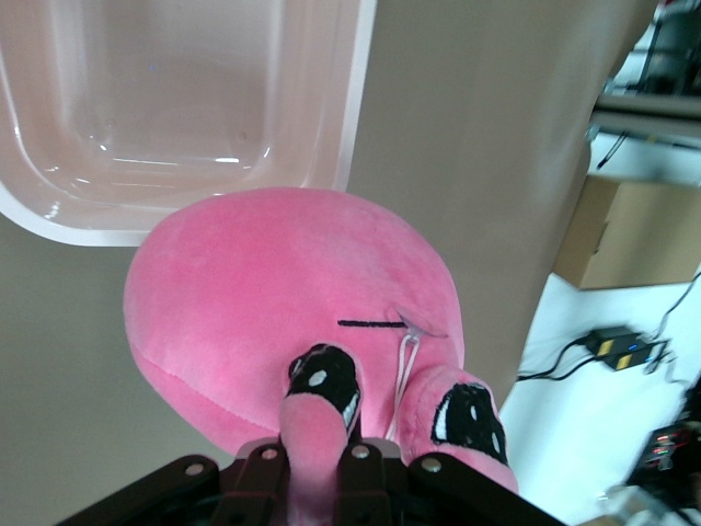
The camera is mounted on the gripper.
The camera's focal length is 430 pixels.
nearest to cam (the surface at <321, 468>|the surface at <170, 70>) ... The surface at <321, 468>.
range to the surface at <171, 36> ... 36.2cm.
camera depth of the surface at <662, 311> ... 86.2cm.
